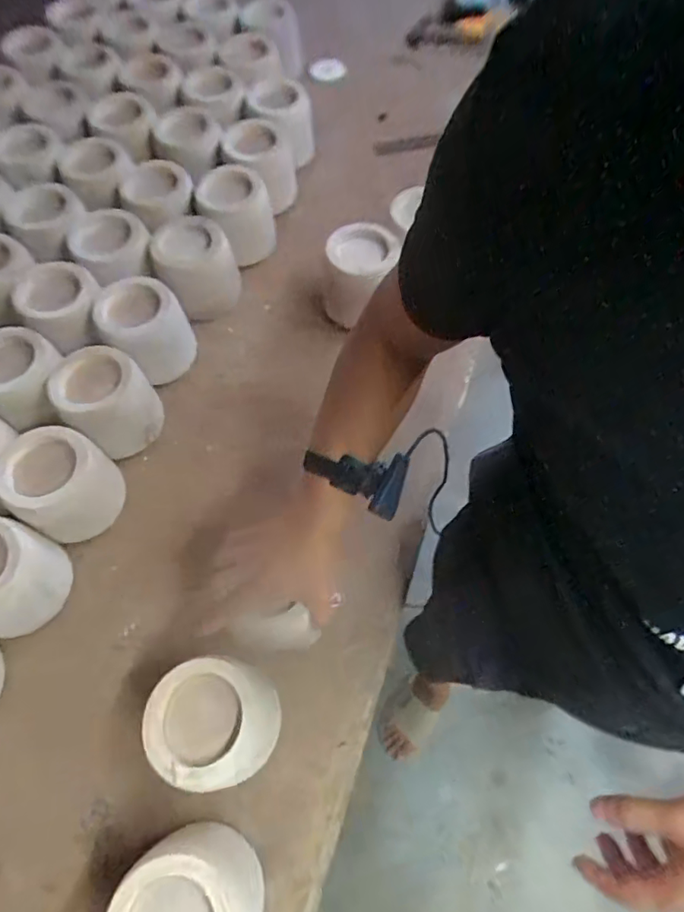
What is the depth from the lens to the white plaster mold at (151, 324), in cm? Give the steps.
Opposite edges: (105, 287), (192, 365)
Actual size parallel to the image plane ≈ 18.9 cm
Size in the image = √((192 − 105)² + (365 − 287)²) = 117 px
Focal length ≈ 530 px
Distance from the camera = focal length × actual size / size in the image = 530 × 18.9 / 117 = 85.6 cm
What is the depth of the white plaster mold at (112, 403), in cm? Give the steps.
Opposite edges: (61, 362), (157, 438)
Actual size parallel to the image plane ≈ 18.2 cm
Size in the image = √((157 − 61)² + (438 − 362)²) = 122 px
Distance from the camera = focal length × actual size / size in the image = 530 × 18.2 / 122 = 79.1 cm
